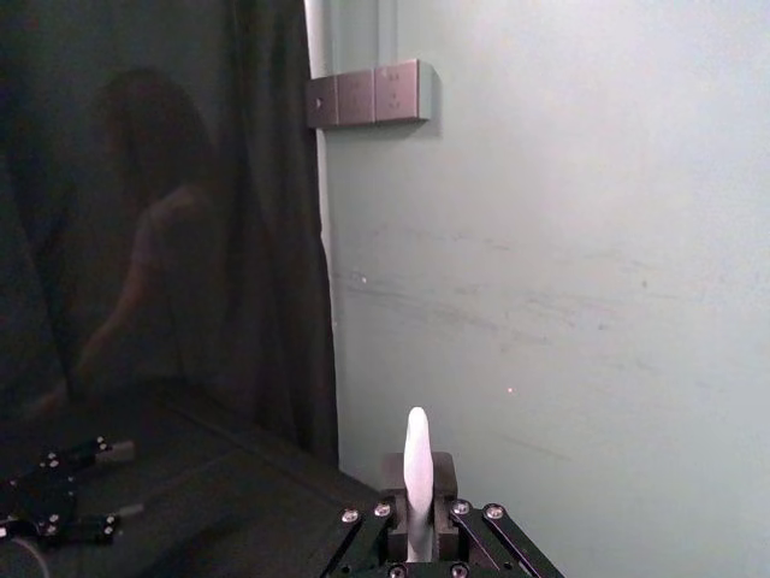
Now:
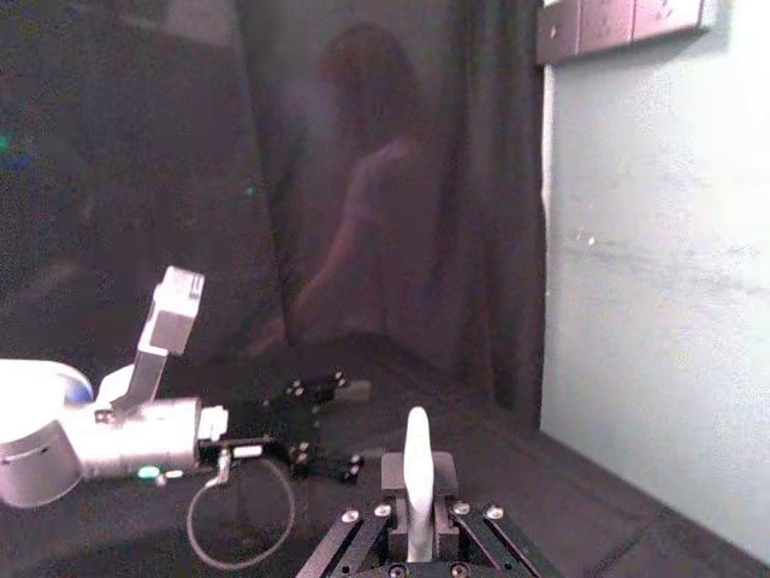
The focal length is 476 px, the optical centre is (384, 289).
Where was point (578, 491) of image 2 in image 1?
[333, 505]
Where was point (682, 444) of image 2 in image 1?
[441, 445]
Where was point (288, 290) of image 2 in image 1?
[68, 343]
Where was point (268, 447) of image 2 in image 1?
[13, 526]
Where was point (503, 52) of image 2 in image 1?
[279, 114]
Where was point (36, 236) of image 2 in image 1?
out of view
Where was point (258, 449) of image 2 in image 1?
[2, 531]
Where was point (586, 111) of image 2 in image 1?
[352, 170]
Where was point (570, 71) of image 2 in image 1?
[336, 137]
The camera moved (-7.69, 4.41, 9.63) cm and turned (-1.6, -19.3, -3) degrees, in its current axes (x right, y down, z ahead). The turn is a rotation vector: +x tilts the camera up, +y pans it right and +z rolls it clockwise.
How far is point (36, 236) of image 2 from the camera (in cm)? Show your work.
Same point in image 1: out of view, so can't triangulate
Estimated depth ≈ 65.8 cm
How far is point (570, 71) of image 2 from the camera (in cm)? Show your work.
Same point in image 1: (336, 137)
Lens distortion: small
Corrected for the turn = (336, 137) rotated by (1.6, 19.3, 3) degrees = (508, 120)
Parallax in x = 508 − 570 = -62 px
Pixels from centre = 508 − 384 = 124 px
Depth = (focal length × move right − pixels from centre × move ahead) ÷ parallax = (476 × (-7.69) − 124 × 9.63) ÷ (-62) = (-3660.44 − 1194.12) ÷ (-62) = -4854.56 ÷ (-62) = 78.3 cm
